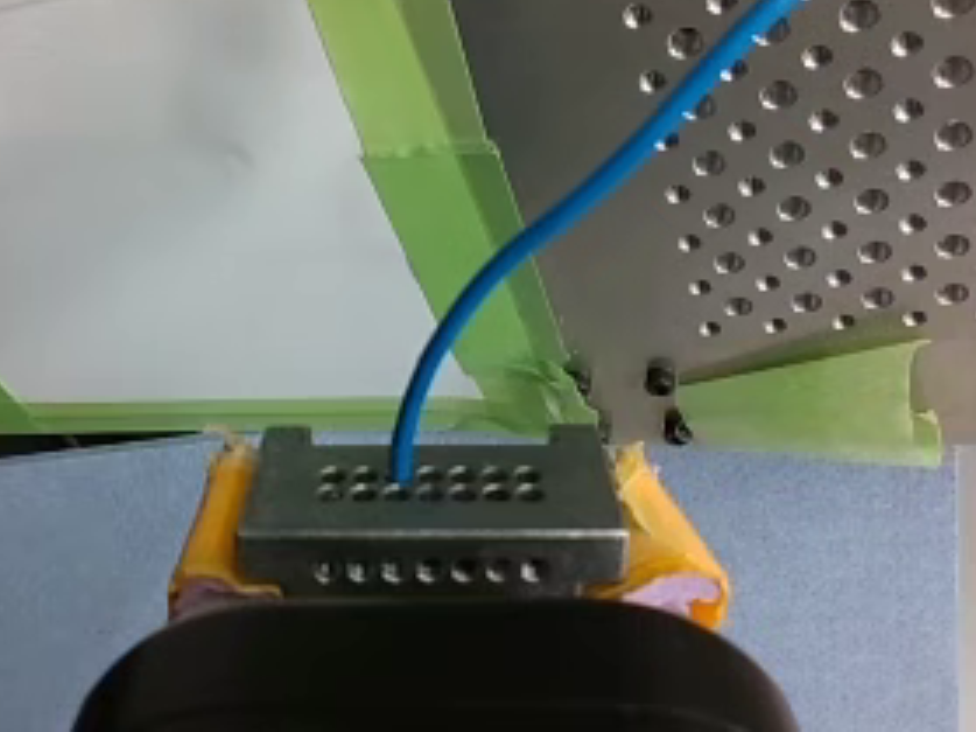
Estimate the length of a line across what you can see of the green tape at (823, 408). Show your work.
Actual span ≈ 7.5 cm
Edge pixels: (680, 404), (911, 404)
Span in the image = 911 - 680 = 231 px
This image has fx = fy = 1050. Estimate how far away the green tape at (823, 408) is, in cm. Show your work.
Distance = focal length * actual span / span in the image = 1050 * 7.5 / 231 = 34.1 cm
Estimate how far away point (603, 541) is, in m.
0.11
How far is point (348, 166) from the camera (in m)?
0.33
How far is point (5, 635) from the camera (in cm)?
60.8
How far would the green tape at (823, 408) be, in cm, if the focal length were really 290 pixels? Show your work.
Distance = focal length * actual span / span in the image = 290 * 7.5 / 231 = 9.4 cm
